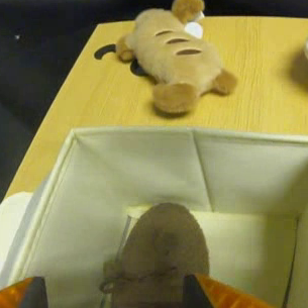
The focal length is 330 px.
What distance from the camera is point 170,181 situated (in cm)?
28.3

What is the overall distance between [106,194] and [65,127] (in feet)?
0.809

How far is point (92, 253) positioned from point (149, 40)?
14.22 inches

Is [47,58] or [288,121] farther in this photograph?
[47,58]

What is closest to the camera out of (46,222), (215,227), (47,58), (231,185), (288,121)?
(46,222)

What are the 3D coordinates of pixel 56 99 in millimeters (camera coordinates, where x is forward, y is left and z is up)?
(545, 165, 108)

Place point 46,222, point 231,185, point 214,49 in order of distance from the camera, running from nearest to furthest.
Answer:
1. point 46,222
2. point 231,185
3. point 214,49

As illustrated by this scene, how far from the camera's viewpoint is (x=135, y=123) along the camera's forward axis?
1.520 ft

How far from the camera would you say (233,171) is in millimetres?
245

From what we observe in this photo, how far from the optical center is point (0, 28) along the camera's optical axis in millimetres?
702

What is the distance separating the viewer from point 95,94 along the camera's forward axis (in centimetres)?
52.6

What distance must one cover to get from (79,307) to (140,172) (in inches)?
5.72

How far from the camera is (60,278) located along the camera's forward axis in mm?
227

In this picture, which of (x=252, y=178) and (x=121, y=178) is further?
(x=121, y=178)

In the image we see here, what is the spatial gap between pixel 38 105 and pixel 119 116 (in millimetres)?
487

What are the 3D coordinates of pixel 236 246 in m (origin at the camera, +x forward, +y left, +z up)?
(0.304, -0.082, -0.102)

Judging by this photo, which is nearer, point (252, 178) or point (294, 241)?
point (252, 178)

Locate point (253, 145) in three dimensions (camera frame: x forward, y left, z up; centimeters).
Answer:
(20.8, -6.5, 0.6)

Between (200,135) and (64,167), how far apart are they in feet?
0.323

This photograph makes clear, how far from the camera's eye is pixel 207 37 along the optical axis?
0.542m

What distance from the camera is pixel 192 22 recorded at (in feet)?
1.707

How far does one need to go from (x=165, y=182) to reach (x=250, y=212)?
0.314ft

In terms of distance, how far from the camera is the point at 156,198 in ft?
1.059
